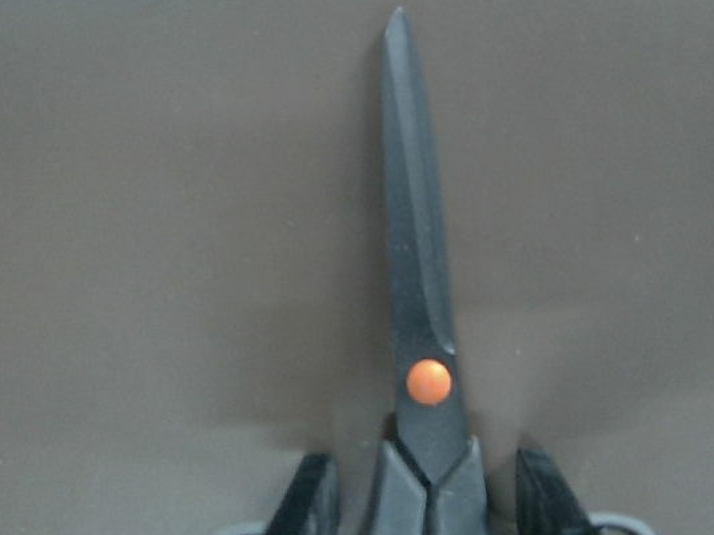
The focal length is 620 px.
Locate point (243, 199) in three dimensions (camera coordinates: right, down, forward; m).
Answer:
(-0.026, -0.015, 0.141)

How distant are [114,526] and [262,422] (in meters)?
0.044

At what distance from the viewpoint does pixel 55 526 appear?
5.95 inches

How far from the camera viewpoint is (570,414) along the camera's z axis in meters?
0.149

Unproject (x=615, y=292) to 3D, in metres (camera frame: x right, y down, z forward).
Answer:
(0.061, 0.006, 0.145)

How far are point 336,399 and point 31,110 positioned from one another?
3.70 inches

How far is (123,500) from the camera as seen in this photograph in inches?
5.93

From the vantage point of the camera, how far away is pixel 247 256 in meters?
0.142

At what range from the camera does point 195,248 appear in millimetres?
142

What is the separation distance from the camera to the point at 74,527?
151 millimetres

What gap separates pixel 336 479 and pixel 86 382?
63 millimetres

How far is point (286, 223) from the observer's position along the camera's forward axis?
0.141 metres

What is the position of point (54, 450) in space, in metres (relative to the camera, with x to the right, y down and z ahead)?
(-0.071, 0.043, 0.148)

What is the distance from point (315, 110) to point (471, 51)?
1.46 inches

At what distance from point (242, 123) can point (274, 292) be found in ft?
0.127

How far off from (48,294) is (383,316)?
0.251ft

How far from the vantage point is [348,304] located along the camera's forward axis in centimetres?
14.4

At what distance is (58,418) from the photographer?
0.483ft
